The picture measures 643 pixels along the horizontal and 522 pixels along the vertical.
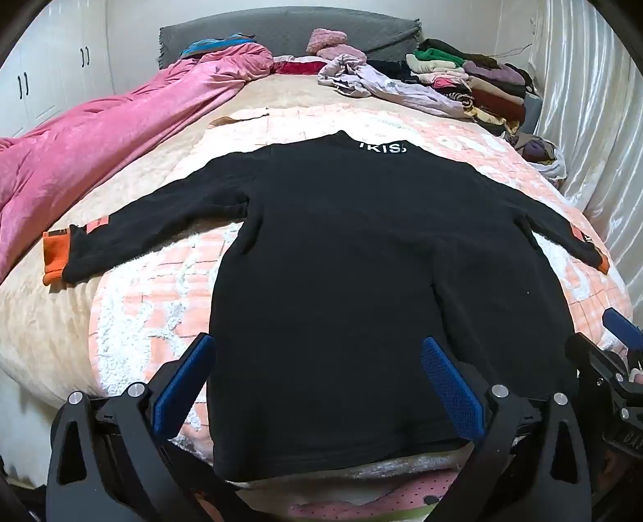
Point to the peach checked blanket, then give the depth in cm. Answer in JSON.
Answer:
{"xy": [149, 300], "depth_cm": 19.7}

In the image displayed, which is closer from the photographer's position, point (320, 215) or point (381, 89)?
point (320, 215)

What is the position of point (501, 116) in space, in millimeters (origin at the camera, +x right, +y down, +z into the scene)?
(1348, -1090, 1300)

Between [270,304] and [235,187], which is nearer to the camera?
[270,304]

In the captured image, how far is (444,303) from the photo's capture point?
0.659 ft

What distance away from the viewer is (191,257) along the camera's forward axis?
0.761ft

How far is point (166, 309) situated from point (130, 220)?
0.548 ft

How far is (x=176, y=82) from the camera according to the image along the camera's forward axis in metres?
0.57

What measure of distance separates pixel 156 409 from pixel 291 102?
0.87 metres

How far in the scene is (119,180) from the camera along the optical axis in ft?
1.20

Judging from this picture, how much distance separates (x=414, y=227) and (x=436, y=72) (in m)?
1.76

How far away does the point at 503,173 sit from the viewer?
0.46 meters

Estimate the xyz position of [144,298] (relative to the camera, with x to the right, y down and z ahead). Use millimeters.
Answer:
(-170, 35, 198)

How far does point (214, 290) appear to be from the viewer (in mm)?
193

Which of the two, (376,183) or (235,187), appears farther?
(376,183)

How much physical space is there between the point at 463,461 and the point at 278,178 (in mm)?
365

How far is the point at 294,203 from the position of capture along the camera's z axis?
0.28 meters

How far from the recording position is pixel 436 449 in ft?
0.45
